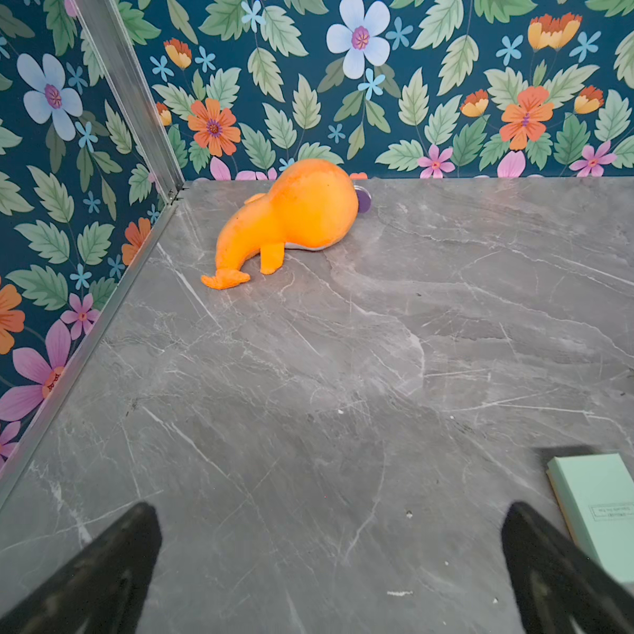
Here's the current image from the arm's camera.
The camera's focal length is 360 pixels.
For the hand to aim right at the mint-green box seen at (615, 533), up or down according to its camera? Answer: The answer is down.
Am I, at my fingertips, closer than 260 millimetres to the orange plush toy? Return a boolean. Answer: false
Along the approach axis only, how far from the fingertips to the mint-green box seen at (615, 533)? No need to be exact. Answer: Approx. 99 millimetres.
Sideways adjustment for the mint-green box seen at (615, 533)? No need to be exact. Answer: 198 millimetres right, approximately.
